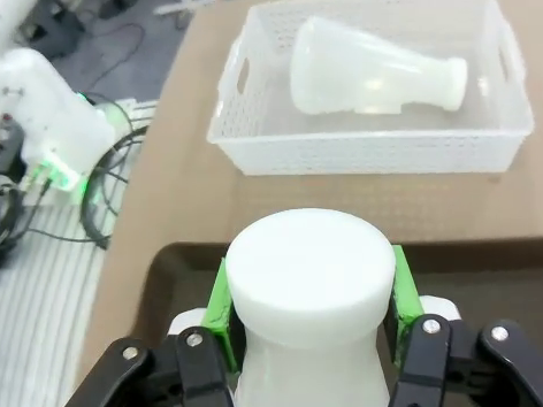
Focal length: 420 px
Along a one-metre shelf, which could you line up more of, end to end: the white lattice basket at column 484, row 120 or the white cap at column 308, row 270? the white cap
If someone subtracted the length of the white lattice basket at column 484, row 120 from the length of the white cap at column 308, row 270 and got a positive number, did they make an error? yes
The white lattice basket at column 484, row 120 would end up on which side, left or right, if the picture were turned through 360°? right
